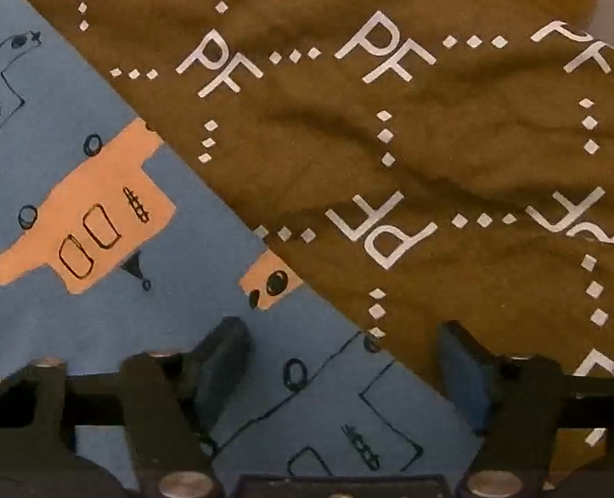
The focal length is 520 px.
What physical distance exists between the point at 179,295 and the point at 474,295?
3.80 inches

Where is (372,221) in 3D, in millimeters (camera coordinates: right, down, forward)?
(24, -10, 192)

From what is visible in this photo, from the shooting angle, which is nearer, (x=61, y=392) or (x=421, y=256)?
(x=61, y=392)

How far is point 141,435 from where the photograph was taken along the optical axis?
0.229 feet

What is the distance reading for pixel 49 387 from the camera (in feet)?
0.267

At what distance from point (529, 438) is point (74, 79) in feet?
0.695

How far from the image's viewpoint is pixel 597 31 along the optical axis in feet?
0.610

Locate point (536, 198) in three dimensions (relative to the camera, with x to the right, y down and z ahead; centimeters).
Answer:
(8.0, -1.7, 17.1)

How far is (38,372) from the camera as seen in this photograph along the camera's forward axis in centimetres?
8.6

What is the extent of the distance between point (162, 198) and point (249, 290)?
0.163 ft

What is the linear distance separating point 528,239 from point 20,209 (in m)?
0.190

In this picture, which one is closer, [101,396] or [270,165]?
[101,396]

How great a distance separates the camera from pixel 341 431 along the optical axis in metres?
0.141

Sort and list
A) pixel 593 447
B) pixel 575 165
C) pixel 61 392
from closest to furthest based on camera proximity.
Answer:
pixel 61 392
pixel 593 447
pixel 575 165

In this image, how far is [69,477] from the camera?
57mm

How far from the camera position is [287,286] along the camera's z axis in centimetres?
16.6

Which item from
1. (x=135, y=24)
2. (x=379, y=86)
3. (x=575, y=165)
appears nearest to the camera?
(x=575, y=165)

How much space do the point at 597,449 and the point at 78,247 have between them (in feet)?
0.605

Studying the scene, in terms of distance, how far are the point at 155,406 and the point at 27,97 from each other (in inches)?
6.97

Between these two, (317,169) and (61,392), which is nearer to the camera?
(61,392)

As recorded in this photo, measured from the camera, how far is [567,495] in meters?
0.051

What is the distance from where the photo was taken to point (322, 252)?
7.50 inches

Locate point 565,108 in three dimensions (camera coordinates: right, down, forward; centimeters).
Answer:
(9.2, -4.9, 16.7)
